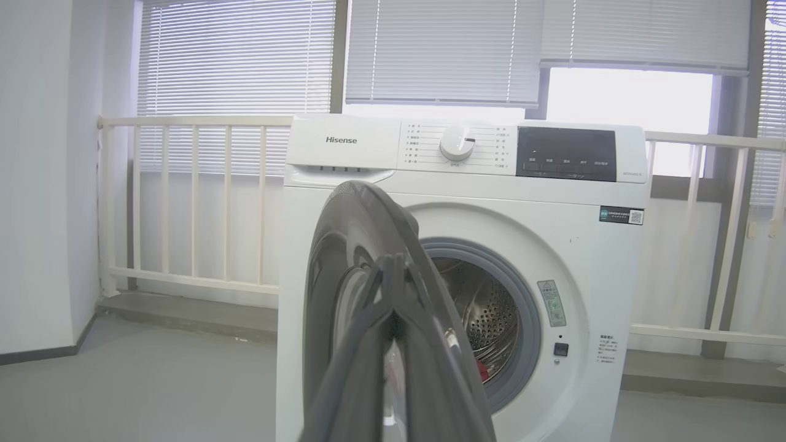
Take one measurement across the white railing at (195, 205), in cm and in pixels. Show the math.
True size ≈ 80.6 cm
Endpoints: (195, 117), (196, 285)
Apparent size = √((196 − 195)² + (285 − 117)²) = 168 px
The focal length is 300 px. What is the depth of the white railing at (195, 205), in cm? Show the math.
Depth = focal length × true size / apparent size = 300 × 80.6 / 168 = 143.9 cm
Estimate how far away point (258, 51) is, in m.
1.438
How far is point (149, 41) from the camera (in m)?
1.518
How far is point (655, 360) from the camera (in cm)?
134.1
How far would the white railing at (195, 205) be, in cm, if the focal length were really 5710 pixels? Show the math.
Depth = focal length × true size / apparent size = 5710 × 80.6 / 168 = 2739.4 cm
